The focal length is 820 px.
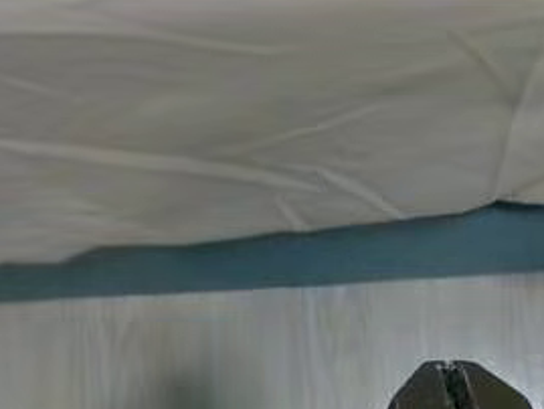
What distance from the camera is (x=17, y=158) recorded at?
16.02 inches

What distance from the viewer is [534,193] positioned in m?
0.446

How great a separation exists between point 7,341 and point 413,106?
474 millimetres

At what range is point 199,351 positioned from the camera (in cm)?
68.5

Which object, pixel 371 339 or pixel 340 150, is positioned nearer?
pixel 340 150

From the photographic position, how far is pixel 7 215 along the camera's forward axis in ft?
1.518

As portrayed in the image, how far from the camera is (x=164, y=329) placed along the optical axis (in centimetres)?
69.5

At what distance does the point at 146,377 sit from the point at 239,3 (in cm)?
44.4

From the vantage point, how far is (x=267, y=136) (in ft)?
1.274

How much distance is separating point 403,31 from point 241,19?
62mm

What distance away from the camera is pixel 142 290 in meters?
0.695

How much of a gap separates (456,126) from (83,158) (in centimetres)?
17.6

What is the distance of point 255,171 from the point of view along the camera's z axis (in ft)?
1.384

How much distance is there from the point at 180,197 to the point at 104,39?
0.472 feet

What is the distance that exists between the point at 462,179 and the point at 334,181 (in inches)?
2.65

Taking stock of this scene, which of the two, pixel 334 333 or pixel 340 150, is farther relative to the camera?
pixel 334 333

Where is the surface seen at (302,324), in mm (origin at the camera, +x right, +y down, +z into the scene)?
(27, 101, 678)

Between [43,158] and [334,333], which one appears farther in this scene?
[334,333]

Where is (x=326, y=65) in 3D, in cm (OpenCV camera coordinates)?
(2.3, -5.5, 33.7)

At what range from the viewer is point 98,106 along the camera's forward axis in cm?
36.3

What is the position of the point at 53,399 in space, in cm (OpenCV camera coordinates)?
(-17.6, 16.1, 69.1)
